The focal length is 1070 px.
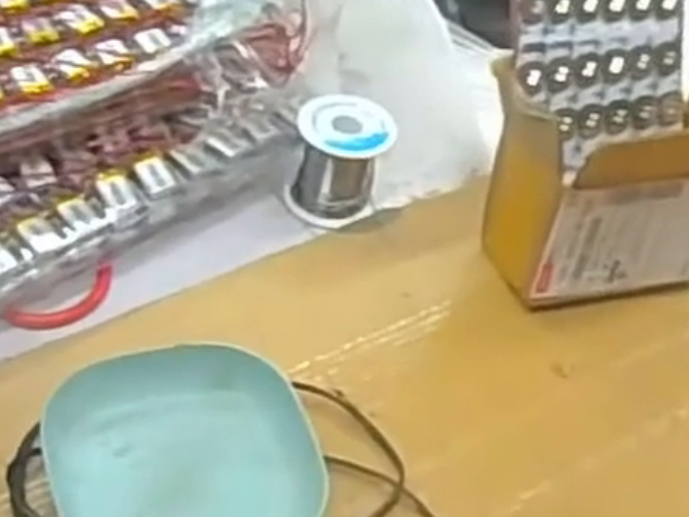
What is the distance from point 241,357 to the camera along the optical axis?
1.974 ft

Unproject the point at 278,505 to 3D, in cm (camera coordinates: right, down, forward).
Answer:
(-3.3, 12.7, 54.5)

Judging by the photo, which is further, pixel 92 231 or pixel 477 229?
pixel 477 229

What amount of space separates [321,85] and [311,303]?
196 millimetres

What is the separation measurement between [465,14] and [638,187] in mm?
347

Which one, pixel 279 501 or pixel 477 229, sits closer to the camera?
pixel 279 501

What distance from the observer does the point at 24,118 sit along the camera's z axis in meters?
0.63

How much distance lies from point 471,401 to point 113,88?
285 mm

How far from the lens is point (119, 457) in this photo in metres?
0.55

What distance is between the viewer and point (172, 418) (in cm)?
57.7

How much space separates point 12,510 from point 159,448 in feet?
0.28

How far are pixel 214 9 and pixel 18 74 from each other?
0.13m

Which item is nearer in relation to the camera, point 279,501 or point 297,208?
point 279,501

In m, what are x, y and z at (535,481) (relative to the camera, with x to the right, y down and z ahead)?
(0.104, 0.124, 0.609)

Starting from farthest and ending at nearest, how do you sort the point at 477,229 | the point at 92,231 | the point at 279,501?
1. the point at 477,229
2. the point at 92,231
3. the point at 279,501

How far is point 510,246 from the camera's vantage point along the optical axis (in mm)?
714

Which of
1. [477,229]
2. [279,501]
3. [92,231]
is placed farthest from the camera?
[477,229]

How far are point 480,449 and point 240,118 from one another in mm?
268

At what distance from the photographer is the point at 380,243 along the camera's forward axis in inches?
28.82

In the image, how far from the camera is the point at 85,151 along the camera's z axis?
26.89 inches

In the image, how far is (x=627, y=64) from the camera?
725 mm

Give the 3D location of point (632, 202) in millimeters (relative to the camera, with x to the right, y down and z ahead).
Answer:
(166, -30, 681)

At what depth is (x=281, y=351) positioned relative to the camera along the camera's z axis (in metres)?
0.65
